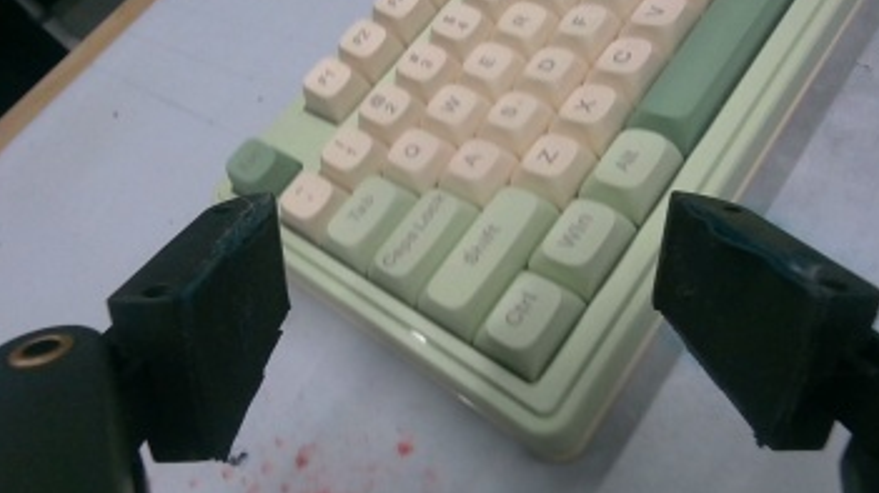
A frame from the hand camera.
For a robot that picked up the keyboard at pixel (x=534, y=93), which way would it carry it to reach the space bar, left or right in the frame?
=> right
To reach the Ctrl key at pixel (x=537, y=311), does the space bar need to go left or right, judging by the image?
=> left
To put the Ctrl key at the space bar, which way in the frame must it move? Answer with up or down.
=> up
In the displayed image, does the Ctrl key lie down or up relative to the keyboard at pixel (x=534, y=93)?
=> down
